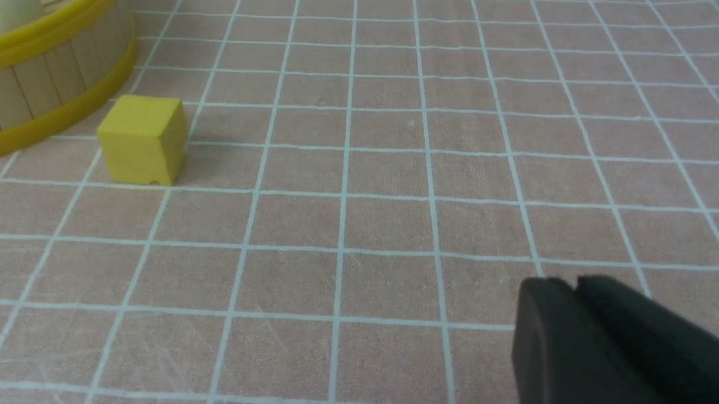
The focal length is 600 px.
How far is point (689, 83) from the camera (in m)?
0.407
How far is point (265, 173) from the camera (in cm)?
34.5
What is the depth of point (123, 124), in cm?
32.1
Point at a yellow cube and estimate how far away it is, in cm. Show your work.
Position in the image: (143, 129)
Edges: (137, 183), (145, 97)
Size in pixels = √((145 − 137)² + (183 − 97)²) = 86 px
True size ≈ 4.9 cm
Distance from the camera = focal length × true size ÷ size in pixels = 600 × 4.9 ÷ 86 = 34.2 cm
